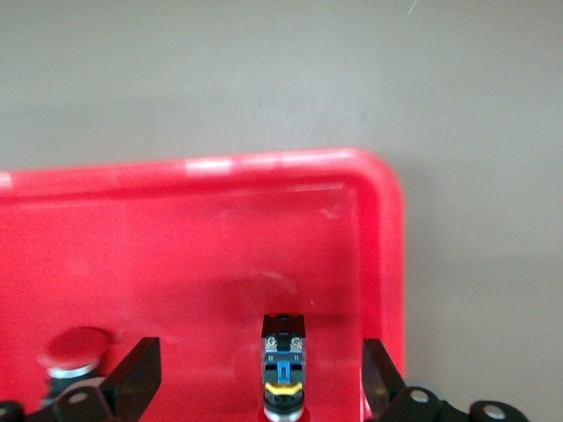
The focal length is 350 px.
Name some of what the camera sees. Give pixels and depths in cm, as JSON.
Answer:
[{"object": "red button", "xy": [283, 363], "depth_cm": 22.4}, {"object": "red tray", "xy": [219, 185], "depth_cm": 23.6}]

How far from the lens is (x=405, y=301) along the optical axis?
259 millimetres

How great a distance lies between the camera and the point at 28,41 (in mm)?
233

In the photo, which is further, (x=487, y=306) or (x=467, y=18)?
(x=487, y=306)

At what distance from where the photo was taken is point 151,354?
0.140 m

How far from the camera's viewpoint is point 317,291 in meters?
0.257

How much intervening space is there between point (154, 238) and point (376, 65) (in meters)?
0.197

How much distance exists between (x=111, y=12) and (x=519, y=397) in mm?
416

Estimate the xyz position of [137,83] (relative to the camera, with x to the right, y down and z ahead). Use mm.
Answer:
(-98, -87, 236)

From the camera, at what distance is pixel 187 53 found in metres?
0.233

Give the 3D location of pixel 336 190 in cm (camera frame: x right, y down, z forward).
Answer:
(3.9, -1.4, 24.4)

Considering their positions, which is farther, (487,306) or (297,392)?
(487,306)

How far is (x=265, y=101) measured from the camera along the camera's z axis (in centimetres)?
23.8

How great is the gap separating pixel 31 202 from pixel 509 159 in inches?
13.46

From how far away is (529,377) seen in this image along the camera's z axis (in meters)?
0.269

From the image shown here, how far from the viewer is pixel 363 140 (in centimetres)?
24.1

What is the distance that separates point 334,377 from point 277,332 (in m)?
0.076

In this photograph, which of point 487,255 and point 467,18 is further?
point 487,255
